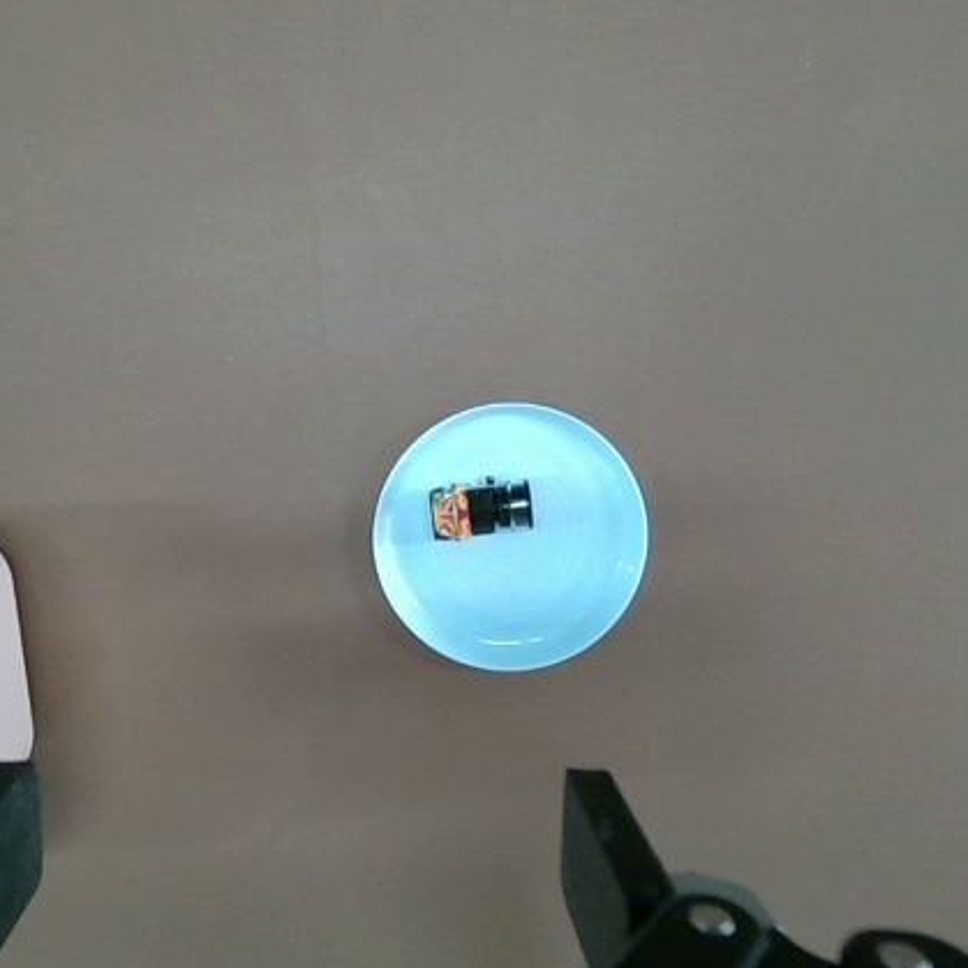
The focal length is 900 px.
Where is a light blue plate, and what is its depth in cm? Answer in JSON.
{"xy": [509, 599], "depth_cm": 62.2}
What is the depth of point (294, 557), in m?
0.630
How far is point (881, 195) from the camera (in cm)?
58.3
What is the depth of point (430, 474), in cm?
61.3
